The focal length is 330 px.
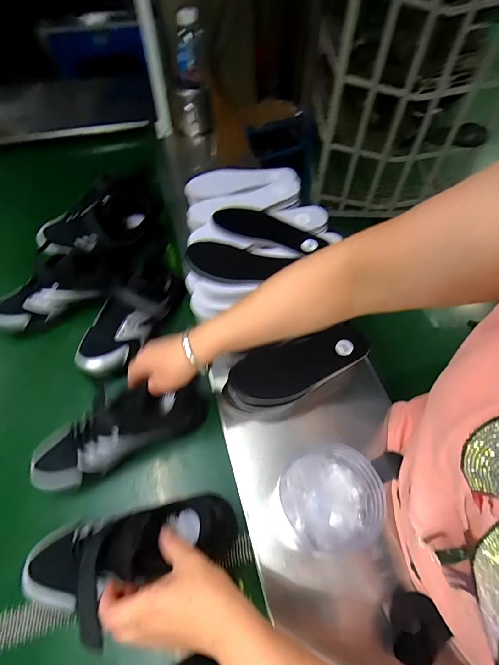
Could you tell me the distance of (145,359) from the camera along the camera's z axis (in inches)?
15.24

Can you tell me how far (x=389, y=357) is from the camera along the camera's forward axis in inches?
19.43

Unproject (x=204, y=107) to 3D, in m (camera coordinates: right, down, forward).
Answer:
(-0.114, -0.567, 0.844)

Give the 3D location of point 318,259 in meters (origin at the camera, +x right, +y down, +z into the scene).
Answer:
(0.065, -0.070, 0.320)

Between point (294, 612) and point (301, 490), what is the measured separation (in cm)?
17.1

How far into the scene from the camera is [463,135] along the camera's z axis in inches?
58.00

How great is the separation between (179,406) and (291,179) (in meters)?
0.485

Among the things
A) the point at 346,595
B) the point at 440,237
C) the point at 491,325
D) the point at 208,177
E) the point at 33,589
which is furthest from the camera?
the point at 208,177

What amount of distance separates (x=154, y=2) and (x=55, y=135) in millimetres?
1264

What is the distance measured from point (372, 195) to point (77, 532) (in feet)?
5.929

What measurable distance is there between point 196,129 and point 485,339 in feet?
3.031

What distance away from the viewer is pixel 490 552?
18.9 centimetres

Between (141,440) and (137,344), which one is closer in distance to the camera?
(141,440)

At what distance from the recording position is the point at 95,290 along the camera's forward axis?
580mm

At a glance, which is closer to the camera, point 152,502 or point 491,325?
point 491,325

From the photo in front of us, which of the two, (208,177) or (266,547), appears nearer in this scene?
(266,547)

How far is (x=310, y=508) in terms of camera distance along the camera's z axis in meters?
0.377

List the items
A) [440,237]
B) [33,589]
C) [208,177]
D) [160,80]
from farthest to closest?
[160,80] → [208,177] → [33,589] → [440,237]

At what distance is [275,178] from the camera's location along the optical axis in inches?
25.96

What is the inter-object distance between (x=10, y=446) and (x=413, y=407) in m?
0.537

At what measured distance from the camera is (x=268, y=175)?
67.2cm

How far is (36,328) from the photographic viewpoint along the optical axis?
560mm

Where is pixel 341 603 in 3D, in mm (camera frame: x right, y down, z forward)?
(118, 347, 429)
